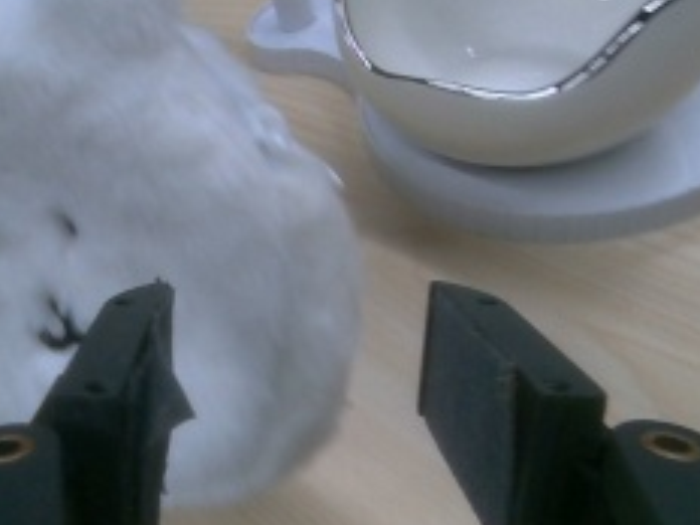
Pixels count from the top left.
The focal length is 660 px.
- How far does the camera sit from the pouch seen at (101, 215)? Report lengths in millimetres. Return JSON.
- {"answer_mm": 142}
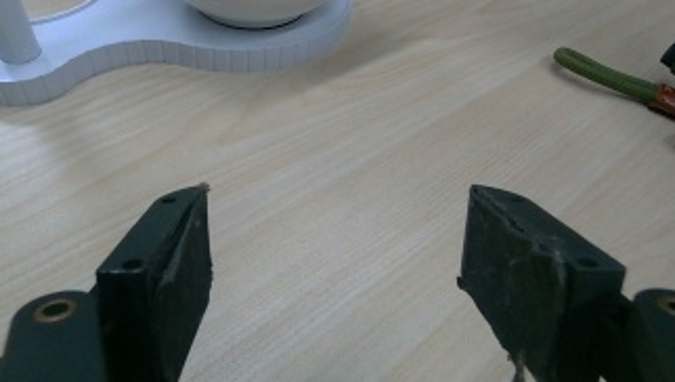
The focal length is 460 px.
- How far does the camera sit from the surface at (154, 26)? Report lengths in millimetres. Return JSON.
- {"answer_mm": 260}
